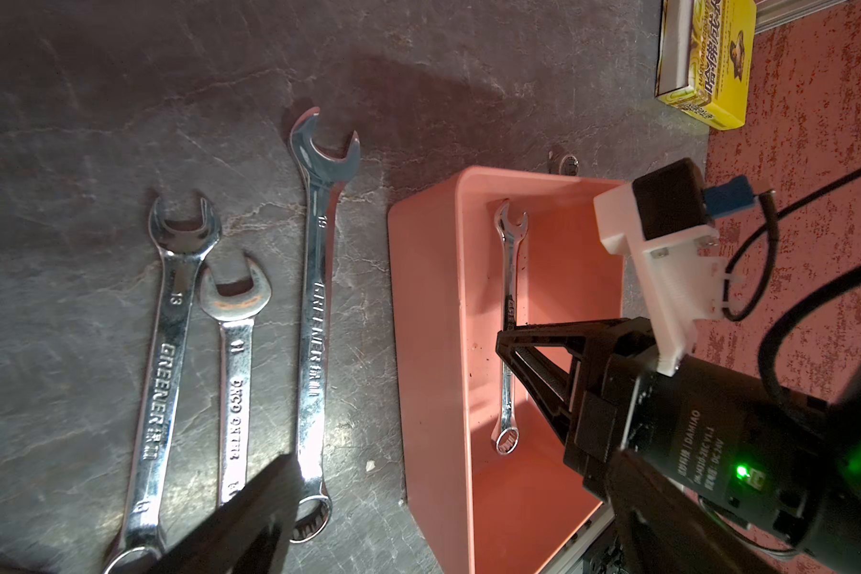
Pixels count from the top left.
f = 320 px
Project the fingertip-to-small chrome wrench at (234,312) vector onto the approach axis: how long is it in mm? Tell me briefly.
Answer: 73 mm more.
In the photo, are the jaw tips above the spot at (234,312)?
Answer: No.
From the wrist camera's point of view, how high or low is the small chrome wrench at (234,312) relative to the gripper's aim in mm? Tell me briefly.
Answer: 6 mm up in the wrist view.
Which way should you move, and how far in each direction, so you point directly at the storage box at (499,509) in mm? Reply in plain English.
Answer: 34 mm to the right and 173 mm down in the end effector's frame.
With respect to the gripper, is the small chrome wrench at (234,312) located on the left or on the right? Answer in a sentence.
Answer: It's left for the small chrome wrench at (234,312).
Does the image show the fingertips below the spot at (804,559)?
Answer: No.
